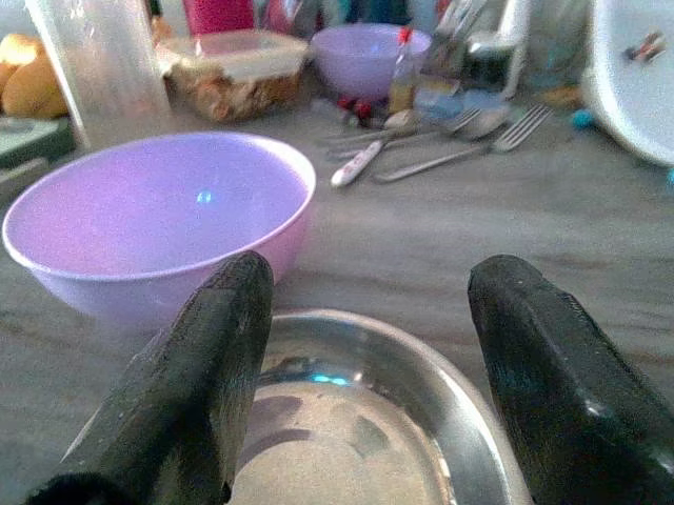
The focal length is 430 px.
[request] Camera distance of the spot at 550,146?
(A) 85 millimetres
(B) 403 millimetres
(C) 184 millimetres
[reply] B
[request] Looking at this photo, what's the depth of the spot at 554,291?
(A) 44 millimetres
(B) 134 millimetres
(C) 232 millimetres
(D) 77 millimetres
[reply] D
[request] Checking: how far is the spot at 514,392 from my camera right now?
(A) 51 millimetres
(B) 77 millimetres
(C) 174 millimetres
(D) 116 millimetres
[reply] B
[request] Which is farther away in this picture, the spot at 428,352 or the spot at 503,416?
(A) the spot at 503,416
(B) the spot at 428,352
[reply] B
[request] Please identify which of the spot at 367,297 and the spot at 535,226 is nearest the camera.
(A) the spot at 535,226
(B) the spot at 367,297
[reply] B
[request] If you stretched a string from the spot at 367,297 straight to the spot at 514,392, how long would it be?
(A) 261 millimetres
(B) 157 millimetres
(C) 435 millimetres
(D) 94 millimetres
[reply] B
